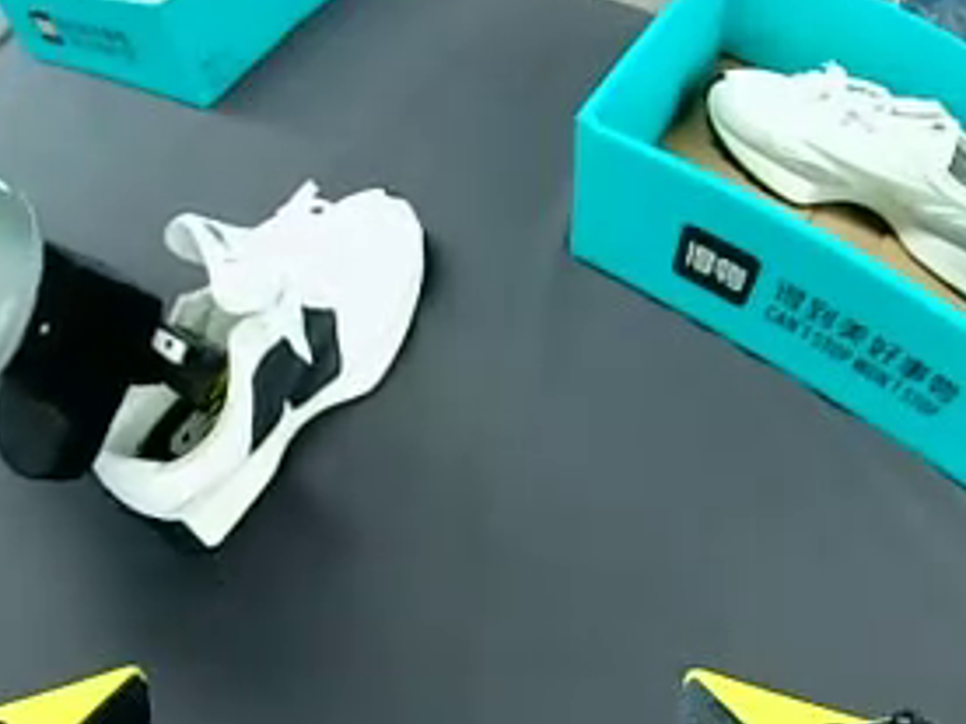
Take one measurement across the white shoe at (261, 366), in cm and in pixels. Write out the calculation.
Actual size ≈ 25.7 cm
Endpoints: (207, 544), (316, 190)
Size in the image = √((316 − 207)² + (544 − 190)²) = 370 px
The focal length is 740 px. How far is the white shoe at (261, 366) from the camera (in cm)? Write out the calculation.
Depth = focal length × actual size / size in the image = 740 × 25.7 / 370 = 51.4 cm
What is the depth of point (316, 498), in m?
0.49
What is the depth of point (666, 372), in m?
0.49
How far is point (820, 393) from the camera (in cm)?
46.6
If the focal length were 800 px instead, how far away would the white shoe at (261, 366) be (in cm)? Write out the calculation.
Depth = focal length × actual size / size in the image = 800 × 25.7 / 370 = 55.6 cm
